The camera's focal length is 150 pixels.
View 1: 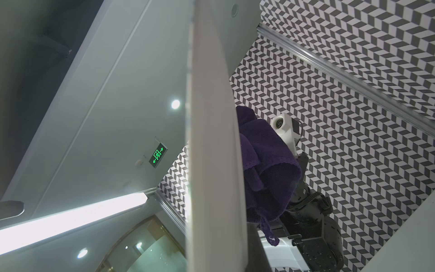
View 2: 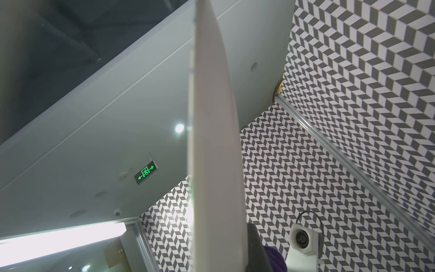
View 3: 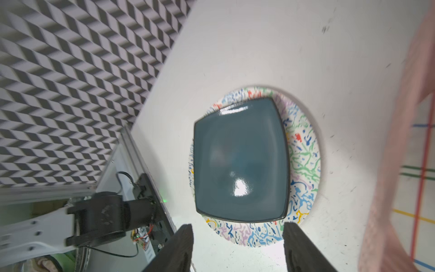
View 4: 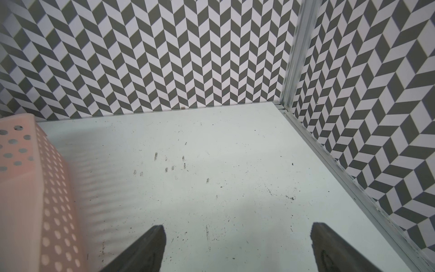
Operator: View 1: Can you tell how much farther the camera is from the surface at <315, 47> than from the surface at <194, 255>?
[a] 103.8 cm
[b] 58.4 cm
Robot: b
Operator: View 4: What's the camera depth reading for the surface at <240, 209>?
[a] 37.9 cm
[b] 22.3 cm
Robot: b
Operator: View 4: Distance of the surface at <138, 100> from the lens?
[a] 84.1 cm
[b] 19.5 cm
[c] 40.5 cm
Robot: c
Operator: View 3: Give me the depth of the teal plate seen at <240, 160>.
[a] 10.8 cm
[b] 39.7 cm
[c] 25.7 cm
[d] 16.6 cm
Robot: c
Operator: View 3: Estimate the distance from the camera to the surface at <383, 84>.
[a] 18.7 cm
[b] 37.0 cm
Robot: a
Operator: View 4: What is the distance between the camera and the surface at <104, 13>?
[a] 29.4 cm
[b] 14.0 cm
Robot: a
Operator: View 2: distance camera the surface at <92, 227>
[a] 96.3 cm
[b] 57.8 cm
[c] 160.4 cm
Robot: b
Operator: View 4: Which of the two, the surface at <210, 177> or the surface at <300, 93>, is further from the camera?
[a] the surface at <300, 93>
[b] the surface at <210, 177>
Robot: a
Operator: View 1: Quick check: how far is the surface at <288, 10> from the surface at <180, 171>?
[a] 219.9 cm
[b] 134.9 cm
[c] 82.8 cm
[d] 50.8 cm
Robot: c
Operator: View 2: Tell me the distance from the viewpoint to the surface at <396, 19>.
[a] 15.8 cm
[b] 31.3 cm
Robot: b
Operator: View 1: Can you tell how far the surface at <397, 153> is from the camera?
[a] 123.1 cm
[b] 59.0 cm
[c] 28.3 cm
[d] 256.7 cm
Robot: b
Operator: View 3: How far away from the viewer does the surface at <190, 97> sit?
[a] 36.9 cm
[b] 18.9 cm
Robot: a
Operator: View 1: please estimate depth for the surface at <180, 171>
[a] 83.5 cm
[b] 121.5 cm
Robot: a
